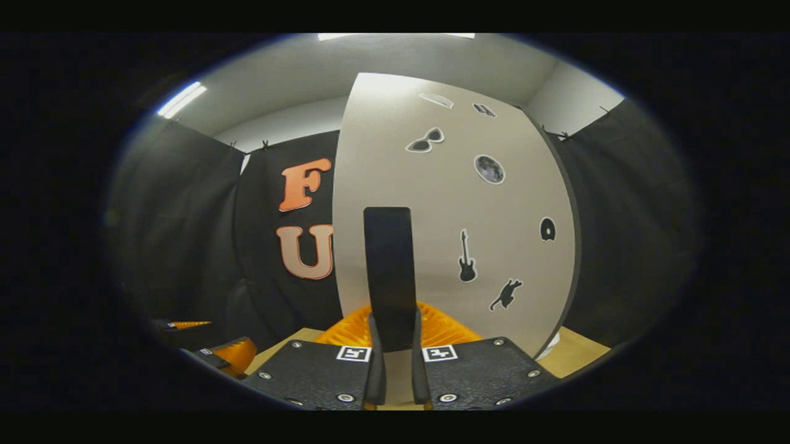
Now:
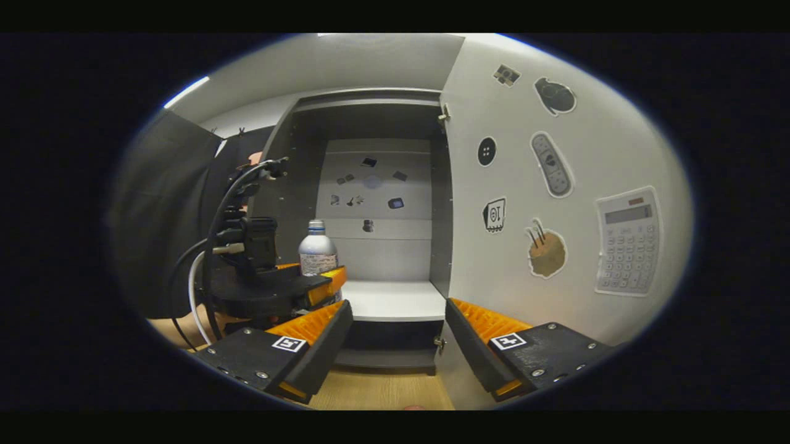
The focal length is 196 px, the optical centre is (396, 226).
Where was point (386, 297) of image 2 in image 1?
hidden
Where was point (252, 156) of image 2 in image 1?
[285, 174]
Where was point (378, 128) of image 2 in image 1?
hidden
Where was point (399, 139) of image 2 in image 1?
hidden
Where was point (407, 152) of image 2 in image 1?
hidden
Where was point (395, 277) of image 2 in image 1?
hidden
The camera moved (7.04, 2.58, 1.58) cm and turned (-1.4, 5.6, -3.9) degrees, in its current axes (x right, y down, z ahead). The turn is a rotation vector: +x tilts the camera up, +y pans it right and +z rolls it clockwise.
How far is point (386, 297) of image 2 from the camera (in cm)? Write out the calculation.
In image 1: hidden, so can't triangulate
Depth by eye: about 20.8 cm
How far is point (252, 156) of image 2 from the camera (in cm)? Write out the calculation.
In image 1: (285, 174)
Lens distortion: too large to triangulate
Depth by eye: about 40.8 cm
